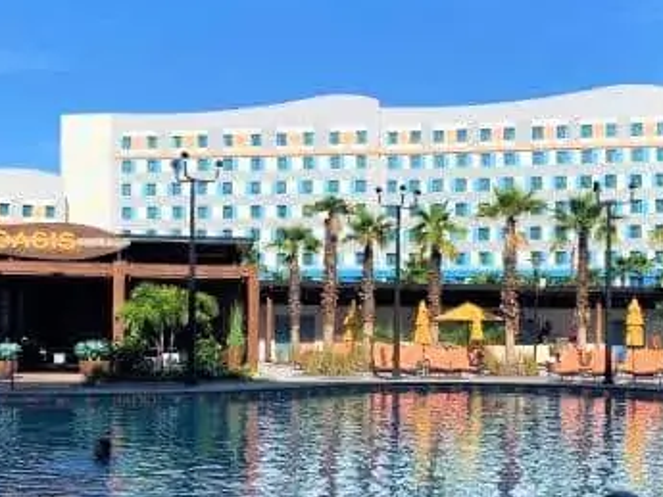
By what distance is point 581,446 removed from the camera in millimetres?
20296

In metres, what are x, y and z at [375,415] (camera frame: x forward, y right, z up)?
(26.51, 1.05, -3.99)

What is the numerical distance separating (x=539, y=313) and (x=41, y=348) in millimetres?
35497

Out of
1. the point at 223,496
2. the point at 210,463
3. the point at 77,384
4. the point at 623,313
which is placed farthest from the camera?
the point at 623,313

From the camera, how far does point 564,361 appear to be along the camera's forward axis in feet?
141

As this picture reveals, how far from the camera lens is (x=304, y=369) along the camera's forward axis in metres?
41.9

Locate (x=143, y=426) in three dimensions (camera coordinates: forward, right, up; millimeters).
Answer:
(22594, -3864, -3667)

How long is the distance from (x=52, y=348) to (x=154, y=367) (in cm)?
1317

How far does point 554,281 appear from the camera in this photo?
76.9 metres

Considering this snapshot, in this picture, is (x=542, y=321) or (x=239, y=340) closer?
(x=239, y=340)

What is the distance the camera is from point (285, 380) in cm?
3599

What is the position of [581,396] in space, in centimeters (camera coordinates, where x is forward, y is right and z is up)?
(3377, 751, -446)

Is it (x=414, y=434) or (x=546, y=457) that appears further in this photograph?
(x=414, y=434)

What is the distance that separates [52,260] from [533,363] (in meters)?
18.7

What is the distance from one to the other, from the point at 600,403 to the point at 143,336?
14068 millimetres

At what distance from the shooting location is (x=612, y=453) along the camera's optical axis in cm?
1907

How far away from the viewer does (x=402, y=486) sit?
14901mm

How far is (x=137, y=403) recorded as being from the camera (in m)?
28.1

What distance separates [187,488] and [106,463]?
2.58 m

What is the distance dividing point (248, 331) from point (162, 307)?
506 centimetres

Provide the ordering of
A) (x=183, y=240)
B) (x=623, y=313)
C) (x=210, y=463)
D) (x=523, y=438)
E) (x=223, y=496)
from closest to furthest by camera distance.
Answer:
(x=223, y=496), (x=210, y=463), (x=523, y=438), (x=183, y=240), (x=623, y=313)

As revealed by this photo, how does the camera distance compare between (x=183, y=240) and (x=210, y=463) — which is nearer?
(x=210, y=463)

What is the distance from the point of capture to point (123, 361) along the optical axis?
112ft
